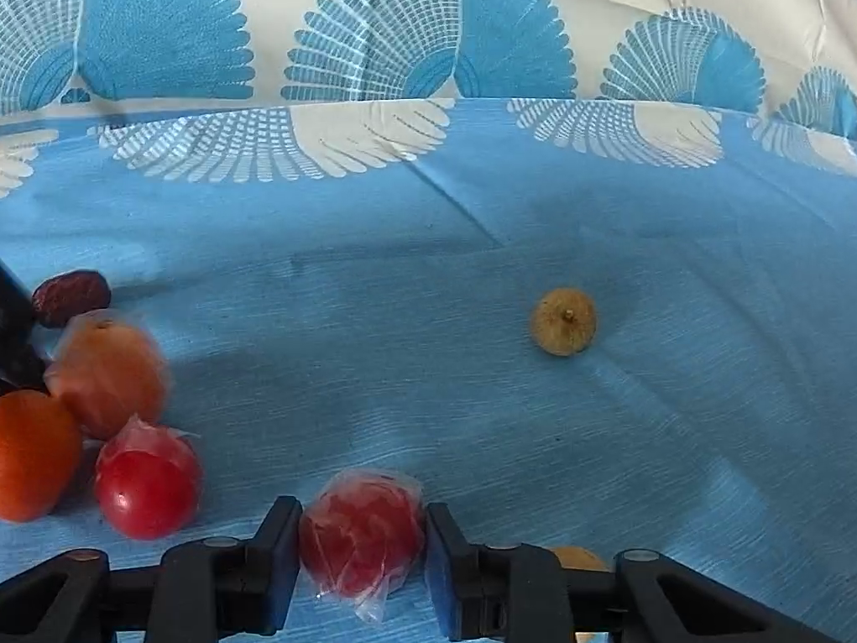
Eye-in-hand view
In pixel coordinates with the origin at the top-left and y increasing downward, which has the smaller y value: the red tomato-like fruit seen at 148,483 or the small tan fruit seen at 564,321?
The small tan fruit.
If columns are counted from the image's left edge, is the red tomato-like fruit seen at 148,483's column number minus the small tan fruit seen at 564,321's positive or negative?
Negative.
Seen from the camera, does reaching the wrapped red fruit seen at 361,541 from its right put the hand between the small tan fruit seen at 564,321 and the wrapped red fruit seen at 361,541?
Yes.
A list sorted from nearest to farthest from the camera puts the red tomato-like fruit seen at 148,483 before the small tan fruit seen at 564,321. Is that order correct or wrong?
Correct.
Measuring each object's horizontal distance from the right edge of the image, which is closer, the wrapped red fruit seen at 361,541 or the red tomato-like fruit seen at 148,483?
The wrapped red fruit.
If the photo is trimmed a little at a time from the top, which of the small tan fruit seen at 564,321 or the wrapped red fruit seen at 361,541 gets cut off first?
The small tan fruit.
